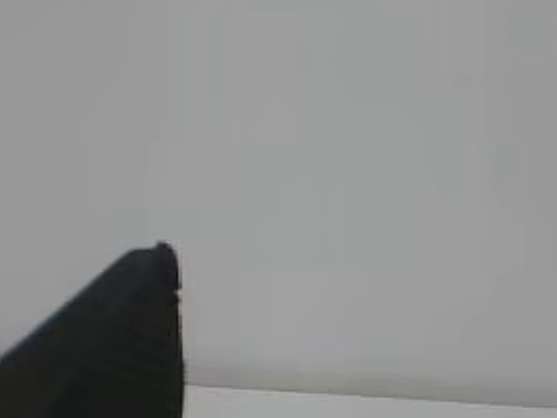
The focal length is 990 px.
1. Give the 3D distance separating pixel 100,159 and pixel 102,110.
Somewhere around 0.029 m.
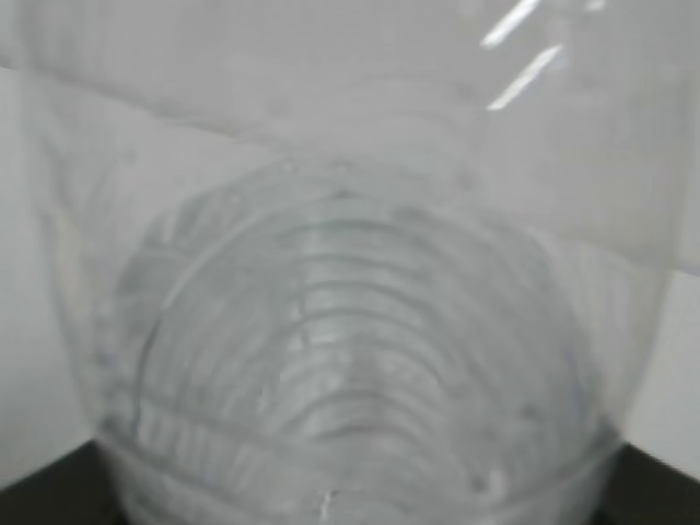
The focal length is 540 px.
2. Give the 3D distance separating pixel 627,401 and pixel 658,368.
Somewhere around 0.054 m.
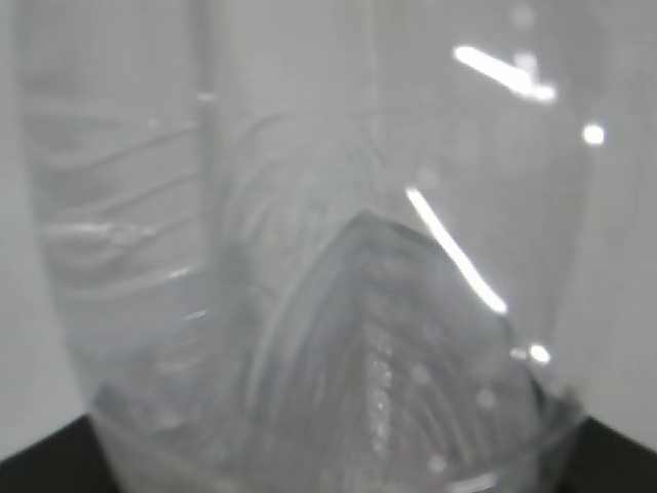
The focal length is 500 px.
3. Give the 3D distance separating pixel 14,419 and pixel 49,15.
Somewhere around 0.241 m.
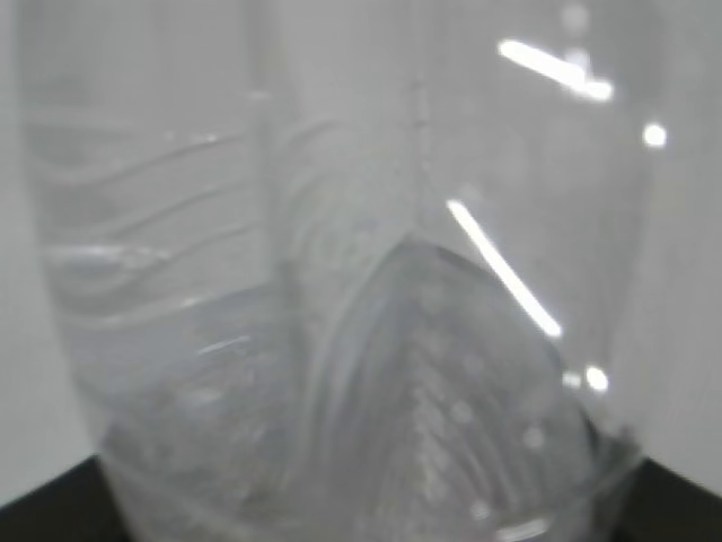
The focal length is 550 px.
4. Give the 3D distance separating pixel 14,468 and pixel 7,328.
Somewhere around 0.081 m.
